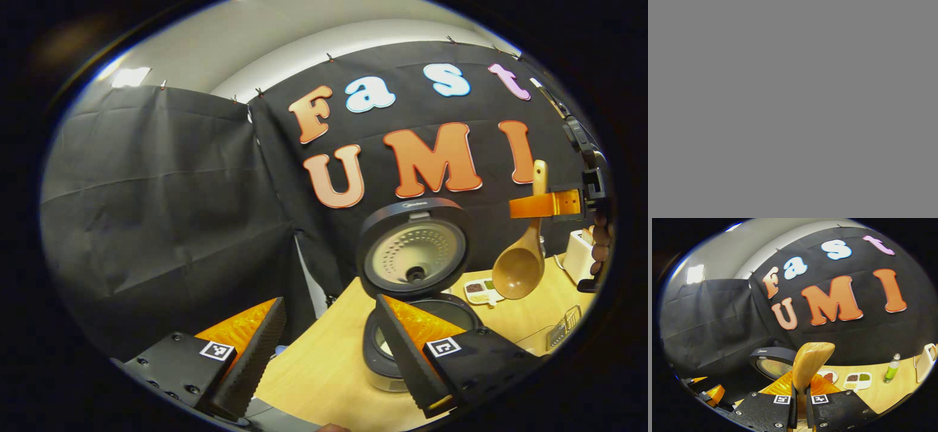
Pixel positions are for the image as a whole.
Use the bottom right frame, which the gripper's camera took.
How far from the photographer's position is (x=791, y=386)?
0.09m

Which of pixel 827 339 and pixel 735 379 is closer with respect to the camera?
pixel 827 339

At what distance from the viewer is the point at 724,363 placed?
725 millimetres

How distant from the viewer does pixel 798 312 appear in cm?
70.1

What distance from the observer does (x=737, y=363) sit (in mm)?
838

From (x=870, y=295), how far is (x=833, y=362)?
23.03 inches

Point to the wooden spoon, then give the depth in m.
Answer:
(807, 366), 0.081 m

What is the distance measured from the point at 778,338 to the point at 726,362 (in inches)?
26.63

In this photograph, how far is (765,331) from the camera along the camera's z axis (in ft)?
3.43

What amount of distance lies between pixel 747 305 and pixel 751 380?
1.07 metres

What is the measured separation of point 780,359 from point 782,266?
2.618ft

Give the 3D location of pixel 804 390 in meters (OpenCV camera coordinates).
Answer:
(0.010, 0.086, 0.085)

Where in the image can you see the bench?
[885,393]

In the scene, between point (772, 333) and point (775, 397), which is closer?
point (775, 397)

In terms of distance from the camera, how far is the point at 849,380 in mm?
374

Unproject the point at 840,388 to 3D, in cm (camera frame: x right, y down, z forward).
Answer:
(23.5, 37.9, 35.4)

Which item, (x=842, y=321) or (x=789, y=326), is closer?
(x=842, y=321)

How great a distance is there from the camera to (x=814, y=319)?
0.64 metres

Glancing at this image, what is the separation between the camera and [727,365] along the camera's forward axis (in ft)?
2.47
